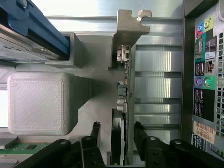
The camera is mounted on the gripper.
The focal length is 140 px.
(1) Determine the distance from the surface at (31, 112) to the gpu seen at (122, 94).
a. 38.5 cm b. 8.4 cm c. 13.9 cm d. 23.1 cm
Solution: b
(2) How far is the surface at (112, 122) from me, looking through this camera?
a. 20.4 cm b. 13.1 cm
Solution: b
(3) Tell me the distance from the viewpoint to the gpu seen at (122, 94).
a. 12.9 cm b. 18.8 cm
Solution: a
